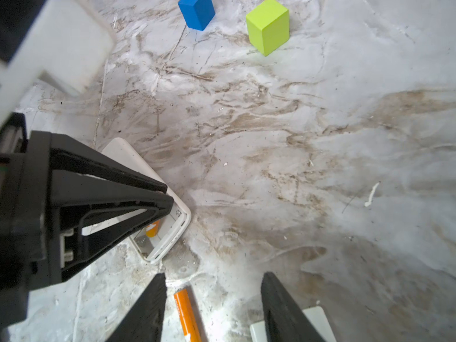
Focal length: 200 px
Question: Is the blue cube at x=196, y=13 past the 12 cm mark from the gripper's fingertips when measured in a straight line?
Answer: Yes

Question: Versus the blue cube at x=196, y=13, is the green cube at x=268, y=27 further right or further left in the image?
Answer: right

